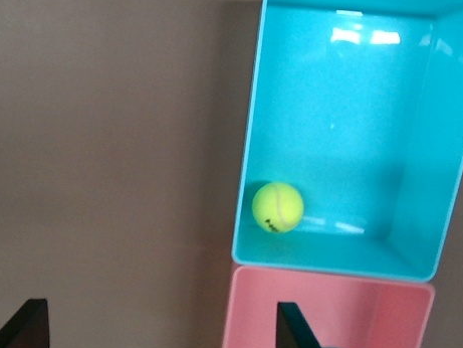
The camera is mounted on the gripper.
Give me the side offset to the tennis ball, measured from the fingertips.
Right 12.0 centimeters
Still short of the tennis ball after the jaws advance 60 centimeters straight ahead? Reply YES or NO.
NO
